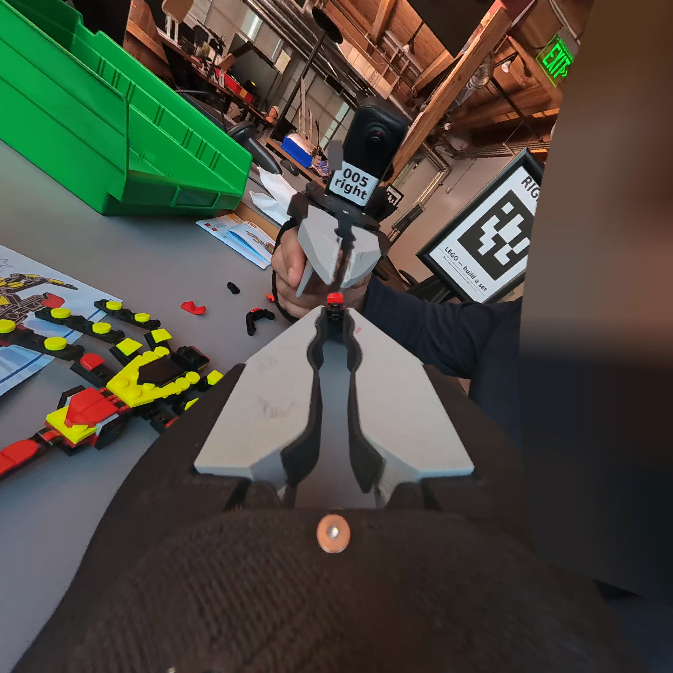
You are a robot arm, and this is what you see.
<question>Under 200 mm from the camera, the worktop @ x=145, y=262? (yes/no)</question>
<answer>no</answer>
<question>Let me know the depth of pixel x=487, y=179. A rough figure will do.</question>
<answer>4828 mm</answer>
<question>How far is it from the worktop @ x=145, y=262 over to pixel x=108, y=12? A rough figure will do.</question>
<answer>3157 mm</answer>
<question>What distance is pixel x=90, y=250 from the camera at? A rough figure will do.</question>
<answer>221 mm</answer>
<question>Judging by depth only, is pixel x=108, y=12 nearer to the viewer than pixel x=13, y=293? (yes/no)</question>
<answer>no</answer>
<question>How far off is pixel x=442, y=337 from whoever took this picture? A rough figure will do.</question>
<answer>419 mm</answer>
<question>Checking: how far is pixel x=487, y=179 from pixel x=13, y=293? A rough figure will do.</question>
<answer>6043 mm</answer>
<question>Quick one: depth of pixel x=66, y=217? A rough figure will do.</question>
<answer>231 mm</answer>
